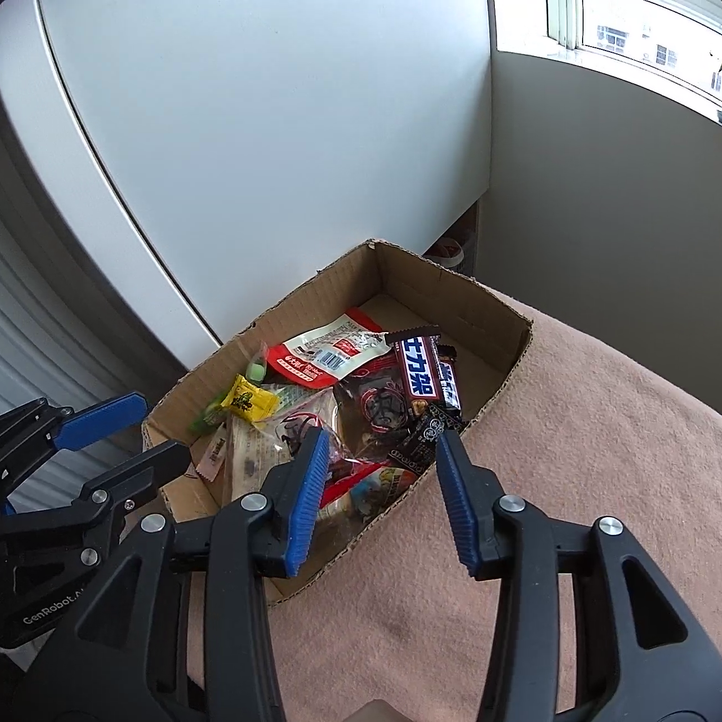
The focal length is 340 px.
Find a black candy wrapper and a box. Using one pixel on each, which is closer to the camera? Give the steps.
Black candy wrapper: pixel (415, 452), depth ≈ 20.3 cm
Box: pixel (400, 289), depth ≈ 30.4 cm
Comparison: 20.3 < 30.4
Closer to the camera: black candy wrapper
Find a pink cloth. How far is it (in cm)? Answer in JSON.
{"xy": [585, 432], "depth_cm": 22.1}
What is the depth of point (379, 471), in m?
0.194
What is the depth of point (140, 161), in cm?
16.1
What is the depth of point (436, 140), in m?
0.422
